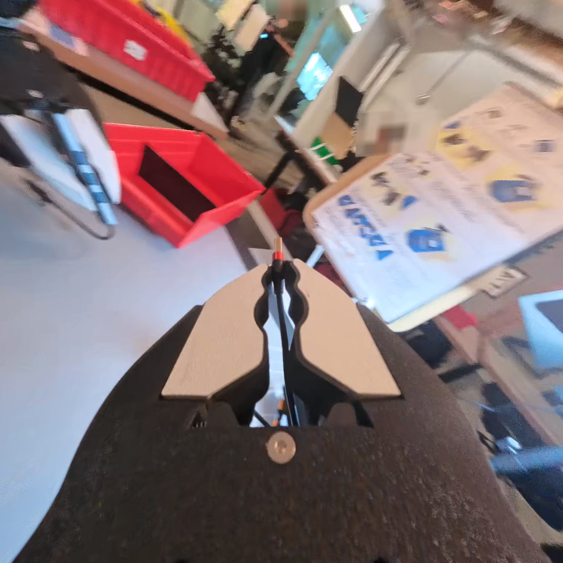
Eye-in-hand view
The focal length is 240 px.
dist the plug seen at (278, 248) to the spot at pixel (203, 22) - 585 centimeters
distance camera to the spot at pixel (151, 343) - 32 centimeters
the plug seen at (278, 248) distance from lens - 14 centimeters
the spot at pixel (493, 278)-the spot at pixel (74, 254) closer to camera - the spot at pixel (74, 254)
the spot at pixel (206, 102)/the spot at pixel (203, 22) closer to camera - the spot at pixel (206, 102)
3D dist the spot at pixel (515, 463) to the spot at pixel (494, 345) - 162 centimeters
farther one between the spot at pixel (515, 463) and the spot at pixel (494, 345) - the spot at pixel (494, 345)
